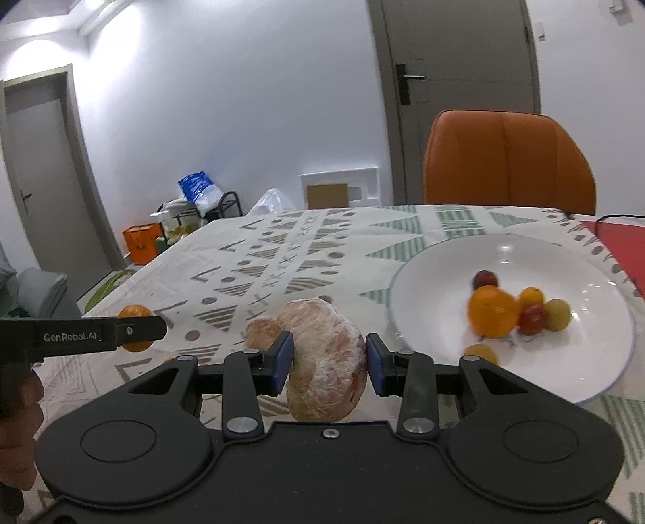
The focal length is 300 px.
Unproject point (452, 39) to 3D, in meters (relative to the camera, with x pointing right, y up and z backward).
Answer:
(0.638, 1.193, -1.153)

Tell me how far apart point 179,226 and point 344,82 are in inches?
58.98

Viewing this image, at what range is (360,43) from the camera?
129.4 cm

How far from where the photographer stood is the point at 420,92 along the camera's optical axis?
1359 mm

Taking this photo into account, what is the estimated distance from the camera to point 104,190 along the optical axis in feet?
6.84

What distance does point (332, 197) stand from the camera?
1.72 metres

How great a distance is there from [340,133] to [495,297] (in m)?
1.59

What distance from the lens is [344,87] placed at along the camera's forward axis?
1.45 metres

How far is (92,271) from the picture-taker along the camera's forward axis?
2110mm

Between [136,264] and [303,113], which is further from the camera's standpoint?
[136,264]

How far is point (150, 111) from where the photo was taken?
1.74m

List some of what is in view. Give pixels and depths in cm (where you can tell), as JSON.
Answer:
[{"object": "white plate", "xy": [605, 355]}, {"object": "orange chair", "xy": [508, 161], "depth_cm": 63.5}, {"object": "bigger orange", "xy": [494, 310], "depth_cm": 19.4}, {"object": "peeled pomelo segment", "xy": [329, 359], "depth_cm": 12.3}]

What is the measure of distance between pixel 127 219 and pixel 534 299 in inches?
116.40

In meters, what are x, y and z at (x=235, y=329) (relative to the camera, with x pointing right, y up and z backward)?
(-0.093, -0.061, -0.278)

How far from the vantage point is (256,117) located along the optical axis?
164.3cm

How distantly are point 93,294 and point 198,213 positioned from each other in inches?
51.65

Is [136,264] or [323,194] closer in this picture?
[323,194]

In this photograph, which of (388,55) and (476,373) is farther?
(388,55)
